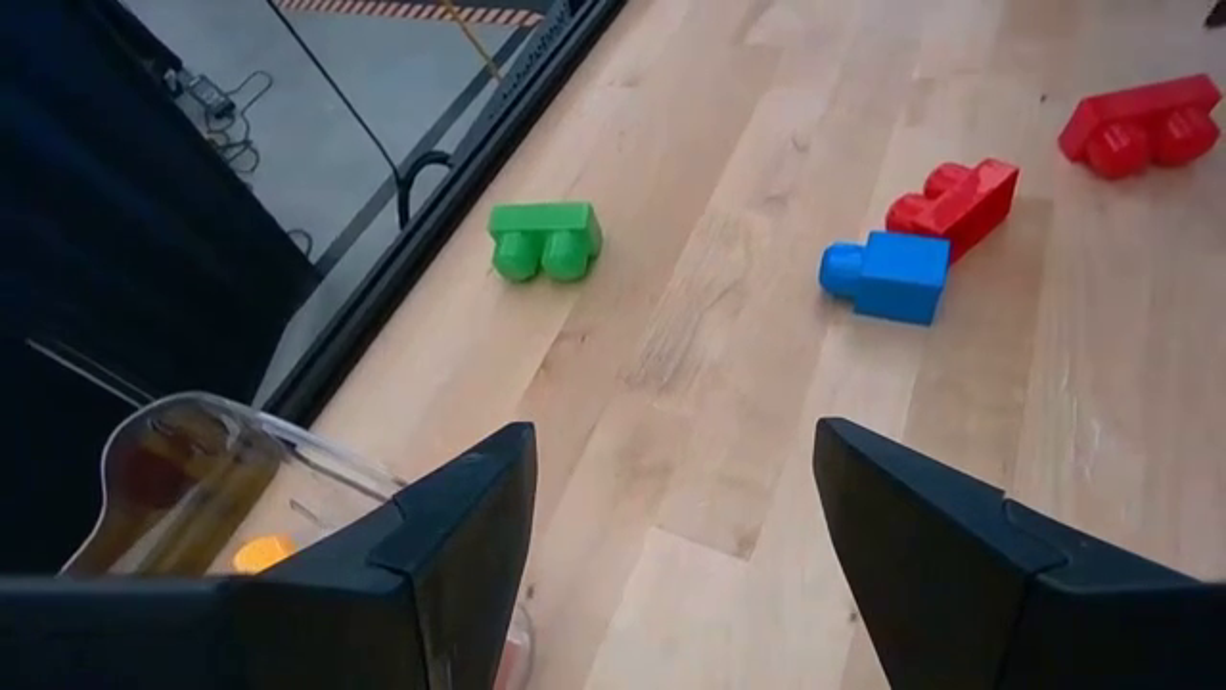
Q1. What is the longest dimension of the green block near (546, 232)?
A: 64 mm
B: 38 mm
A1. A

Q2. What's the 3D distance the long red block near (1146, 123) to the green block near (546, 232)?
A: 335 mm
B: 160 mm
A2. A

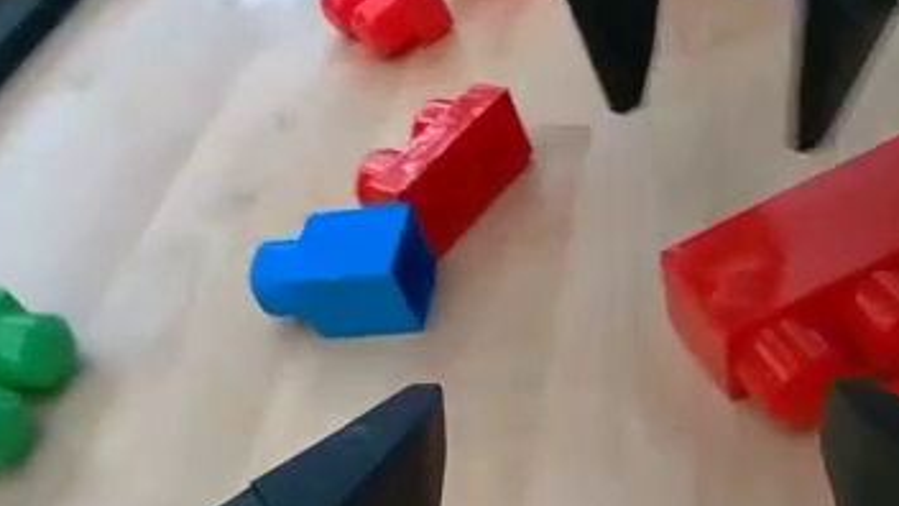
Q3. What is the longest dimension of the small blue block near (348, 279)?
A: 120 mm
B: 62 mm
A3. B

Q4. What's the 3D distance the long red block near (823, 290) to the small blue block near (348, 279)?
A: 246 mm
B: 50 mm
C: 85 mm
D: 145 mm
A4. D

